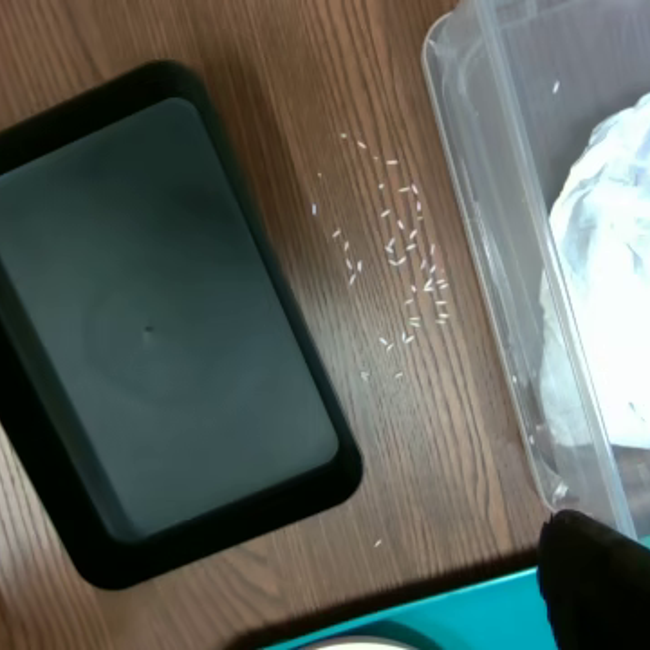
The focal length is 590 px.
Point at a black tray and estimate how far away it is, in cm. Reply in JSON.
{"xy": [83, 232], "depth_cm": 36.2}
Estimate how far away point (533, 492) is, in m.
0.39
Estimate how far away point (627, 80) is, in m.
0.34
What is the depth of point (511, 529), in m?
0.39
